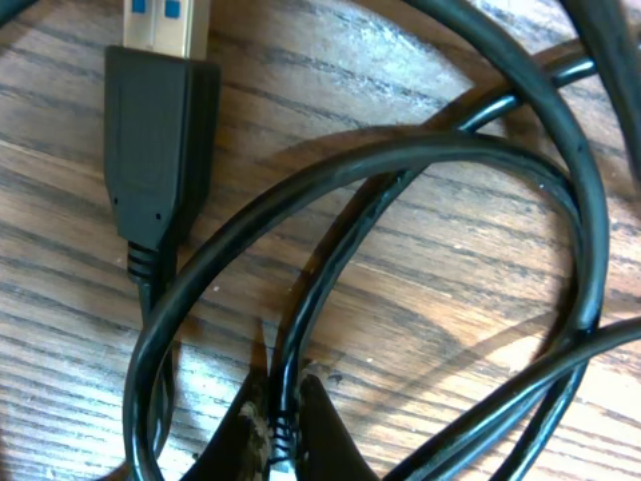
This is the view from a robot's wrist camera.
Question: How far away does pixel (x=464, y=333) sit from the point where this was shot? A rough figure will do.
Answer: Approximately 10 centimeters.

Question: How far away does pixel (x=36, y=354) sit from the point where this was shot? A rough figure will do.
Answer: Approximately 8 centimeters.

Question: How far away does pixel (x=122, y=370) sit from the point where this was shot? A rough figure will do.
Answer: Approximately 9 centimeters.

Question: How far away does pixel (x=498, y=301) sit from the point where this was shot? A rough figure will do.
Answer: Approximately 10 centimeters.

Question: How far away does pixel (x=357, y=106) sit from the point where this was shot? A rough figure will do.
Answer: Approximately 7 centimeters.

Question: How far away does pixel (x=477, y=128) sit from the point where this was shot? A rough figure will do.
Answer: Approximately 8 centimeters.

